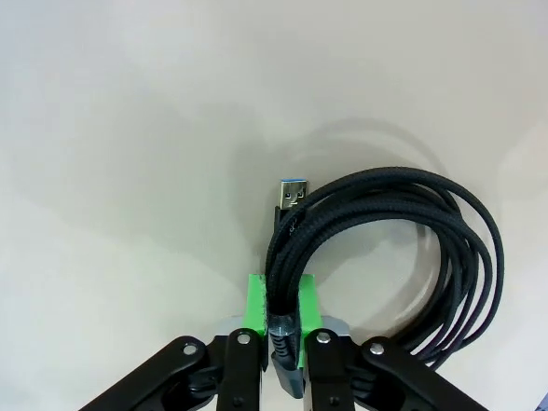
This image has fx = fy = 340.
**Which one is deeper in the image, the surface at (235, 392) or the surface at (410, 138)?
(1) the surface at (235, 392)
(2) the surface at (410, 138)**
(2)

**Taking the surface at (406, 376) as the reference, how far behind it is the surface at (520, 112) in depth?
(1) 0.062 m
(2) 0.039 m**
(1)

**What is the depth value of the surface at (292, 10)?
(1) 0.084 m
(2) 0.130 m**
(2)

**Give me the depth of the surface at (465, 373).
(1) 0.352 m
(2) 0.067 m
(3) 0.117 m
(4) 0.203 m**
(4)

**What's the straight distance from the surface at (520, 112) over to the surface at (406, 376)?
(1) 0.154 m
(2) 0.265 m**
(1)

**How far is the surface at (302, 50) from me, looking through this camera?
(1) 0.082 m
(2) 0.136 m
(3) 0.050 m**
(2)

**Compute the norm of the vector from the surface at (302, 50) to the surface at (292, 10).
(1) 0.033 m
(2) 0.019 m**
(2)

